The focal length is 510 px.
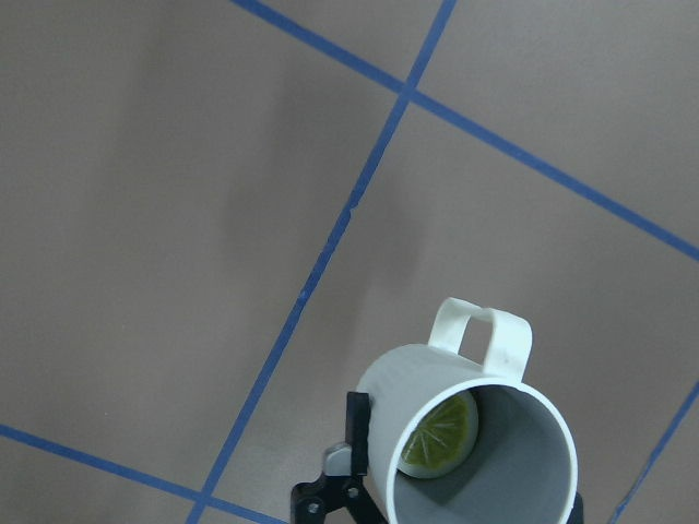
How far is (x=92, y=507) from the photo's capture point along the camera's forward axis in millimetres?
450

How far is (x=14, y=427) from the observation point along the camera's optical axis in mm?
426

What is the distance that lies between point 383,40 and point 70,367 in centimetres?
36.7

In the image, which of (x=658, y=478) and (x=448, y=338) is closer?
(x=448, y=338)

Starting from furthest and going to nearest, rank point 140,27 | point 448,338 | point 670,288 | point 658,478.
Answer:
point 658,478 → point 670,288 → point 140,27 → point 448,338

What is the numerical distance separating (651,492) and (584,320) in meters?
0.21

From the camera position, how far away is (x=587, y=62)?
0.42 meters

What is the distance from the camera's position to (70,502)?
17.56 inches

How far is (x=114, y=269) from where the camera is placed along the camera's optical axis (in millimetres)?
408

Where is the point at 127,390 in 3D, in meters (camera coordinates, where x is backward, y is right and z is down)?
(-0.431, -0.189, 0.106)

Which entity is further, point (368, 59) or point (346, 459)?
point (368, 59)

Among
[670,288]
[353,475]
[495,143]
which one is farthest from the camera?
[670,288]

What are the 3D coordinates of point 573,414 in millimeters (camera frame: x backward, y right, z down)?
(-491, 216, 145)

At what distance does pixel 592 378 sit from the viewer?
1.589 feet

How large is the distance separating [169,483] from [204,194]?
0.26 metres

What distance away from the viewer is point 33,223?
39.3 centimetres

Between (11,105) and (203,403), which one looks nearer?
(11,105)

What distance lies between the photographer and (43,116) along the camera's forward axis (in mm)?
378

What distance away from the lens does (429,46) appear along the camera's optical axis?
40.1 centimetres

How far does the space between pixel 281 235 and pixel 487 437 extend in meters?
0.23

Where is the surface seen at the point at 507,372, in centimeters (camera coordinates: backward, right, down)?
(-21.2, 6.6, 4.5)

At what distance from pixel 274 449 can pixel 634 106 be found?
1.422ft
